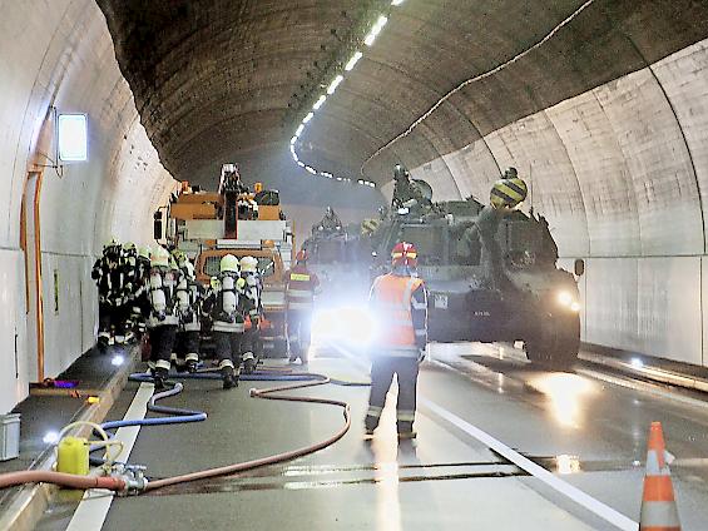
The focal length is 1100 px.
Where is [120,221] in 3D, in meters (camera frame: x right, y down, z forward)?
(-5.15, -0.98, 24.42)

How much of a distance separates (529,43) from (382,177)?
20738mm

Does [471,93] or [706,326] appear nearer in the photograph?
[706,326]

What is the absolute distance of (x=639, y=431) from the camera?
11117mm

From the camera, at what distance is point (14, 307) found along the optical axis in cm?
1122

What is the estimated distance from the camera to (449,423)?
38.3ft

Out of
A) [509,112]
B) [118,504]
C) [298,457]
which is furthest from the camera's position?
[509,112]

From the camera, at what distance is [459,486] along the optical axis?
27.5ft

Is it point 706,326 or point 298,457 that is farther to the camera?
point 706,326

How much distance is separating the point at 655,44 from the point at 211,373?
8042 millimetres

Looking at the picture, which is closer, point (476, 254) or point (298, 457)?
point (298, 457)

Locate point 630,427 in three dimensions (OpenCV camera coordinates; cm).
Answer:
(285, 167, 1135)

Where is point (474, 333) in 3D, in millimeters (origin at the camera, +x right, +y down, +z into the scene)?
(1959, 1112, 17979)

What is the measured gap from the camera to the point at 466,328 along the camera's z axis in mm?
17948

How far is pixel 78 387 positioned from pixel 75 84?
3.73 meters

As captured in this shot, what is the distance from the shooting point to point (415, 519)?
7280 millimetres

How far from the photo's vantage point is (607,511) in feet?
24.3

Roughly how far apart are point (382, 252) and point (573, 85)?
4.39 metres

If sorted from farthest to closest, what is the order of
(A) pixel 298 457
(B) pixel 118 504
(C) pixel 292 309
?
(C) pixel 292 309 → (A) pixel 298 457 → (B) pixel 118 504

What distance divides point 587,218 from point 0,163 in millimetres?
14132

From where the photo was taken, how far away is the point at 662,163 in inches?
695

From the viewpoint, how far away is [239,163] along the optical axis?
41.7 metres

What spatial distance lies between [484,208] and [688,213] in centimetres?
379
